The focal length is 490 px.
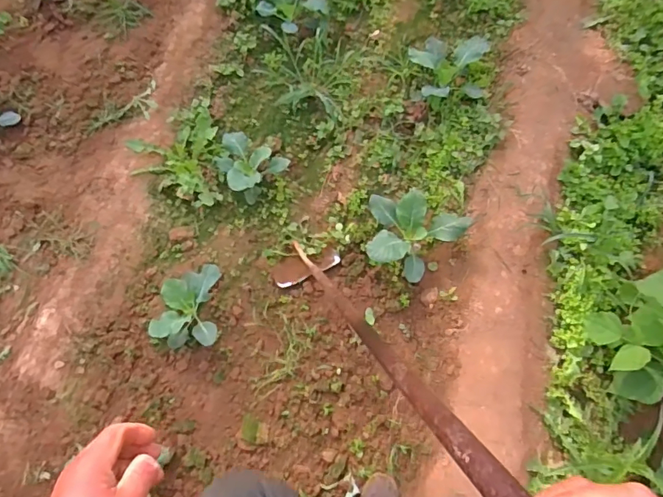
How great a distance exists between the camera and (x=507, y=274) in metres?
1.494

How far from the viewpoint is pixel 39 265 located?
5.237 feet

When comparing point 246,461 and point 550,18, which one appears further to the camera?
point 550,18

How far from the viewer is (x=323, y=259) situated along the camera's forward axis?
1574mm

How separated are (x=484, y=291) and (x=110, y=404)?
119.0 centimetres

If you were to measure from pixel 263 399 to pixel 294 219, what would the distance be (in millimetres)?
580

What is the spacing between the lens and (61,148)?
173.7 centimetres

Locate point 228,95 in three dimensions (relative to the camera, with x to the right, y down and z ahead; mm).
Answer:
(-378, -562, 1815)

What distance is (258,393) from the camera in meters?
1.452

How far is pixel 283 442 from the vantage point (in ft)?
4.644

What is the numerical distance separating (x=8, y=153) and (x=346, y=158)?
3.860 ft

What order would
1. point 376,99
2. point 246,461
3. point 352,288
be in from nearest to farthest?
1. point 246,461
2. point 352,288
3. point 376,99

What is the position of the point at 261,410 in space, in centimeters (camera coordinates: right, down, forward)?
(-20.5, 47.6, 143.7)

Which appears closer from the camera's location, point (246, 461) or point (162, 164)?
point (246, 461)

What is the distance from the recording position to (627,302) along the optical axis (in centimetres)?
140.4

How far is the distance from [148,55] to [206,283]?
914 millimetres

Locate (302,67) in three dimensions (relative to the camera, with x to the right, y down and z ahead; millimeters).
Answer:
(-103, -644, 1746)

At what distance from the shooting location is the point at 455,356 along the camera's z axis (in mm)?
1434

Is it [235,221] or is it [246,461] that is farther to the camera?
[235,221]

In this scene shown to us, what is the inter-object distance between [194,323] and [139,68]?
95.0 cm

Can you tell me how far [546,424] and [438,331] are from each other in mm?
389

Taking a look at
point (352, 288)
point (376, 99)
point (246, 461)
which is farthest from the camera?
point (376, 99)

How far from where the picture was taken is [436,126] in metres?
1.700
